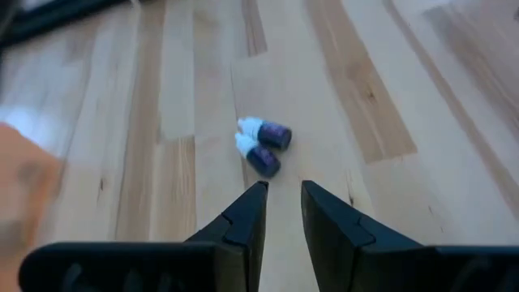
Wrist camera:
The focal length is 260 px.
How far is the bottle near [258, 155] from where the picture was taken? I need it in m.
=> 0.206m
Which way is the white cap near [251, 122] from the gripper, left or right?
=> Left
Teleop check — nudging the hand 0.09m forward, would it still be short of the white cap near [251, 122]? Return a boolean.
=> True
